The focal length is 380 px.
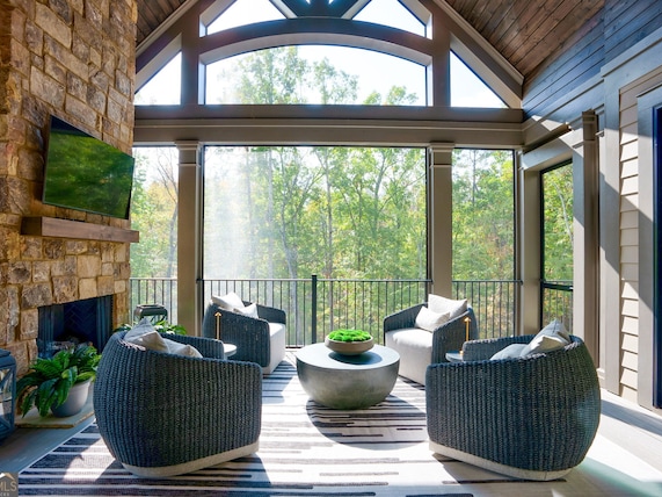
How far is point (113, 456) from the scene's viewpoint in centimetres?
198

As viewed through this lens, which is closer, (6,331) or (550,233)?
(6,331)

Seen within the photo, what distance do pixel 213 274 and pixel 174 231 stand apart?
0.98 metres

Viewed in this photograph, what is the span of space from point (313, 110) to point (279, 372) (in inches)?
120

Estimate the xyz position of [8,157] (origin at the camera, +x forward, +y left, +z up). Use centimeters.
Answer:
(231, 203, 57)

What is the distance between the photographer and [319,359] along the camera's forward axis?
9.31ft

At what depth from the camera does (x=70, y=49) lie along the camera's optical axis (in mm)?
2850

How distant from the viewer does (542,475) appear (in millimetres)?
1873

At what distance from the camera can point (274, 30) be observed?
15.5 feet

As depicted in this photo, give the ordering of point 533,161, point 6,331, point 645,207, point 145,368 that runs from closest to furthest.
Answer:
point 145,368, point 6,331, point 645,207, point 533,161

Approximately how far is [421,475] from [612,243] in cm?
256

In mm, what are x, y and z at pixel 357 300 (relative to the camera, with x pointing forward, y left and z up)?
(7305, -500, -986)

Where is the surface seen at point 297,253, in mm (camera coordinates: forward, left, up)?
(6033, 541, -84)

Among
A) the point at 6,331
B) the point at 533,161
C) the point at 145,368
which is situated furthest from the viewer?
the point at 533,161

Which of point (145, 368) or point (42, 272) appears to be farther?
point (42, 272)

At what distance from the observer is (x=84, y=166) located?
2884 mm

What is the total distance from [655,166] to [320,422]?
2979 mm

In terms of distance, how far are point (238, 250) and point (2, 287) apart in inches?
120

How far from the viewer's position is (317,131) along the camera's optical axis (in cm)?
467

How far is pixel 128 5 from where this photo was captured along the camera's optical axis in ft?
12.0

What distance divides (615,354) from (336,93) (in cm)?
409

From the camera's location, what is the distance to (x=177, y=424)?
1.78m

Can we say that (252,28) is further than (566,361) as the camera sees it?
Yes
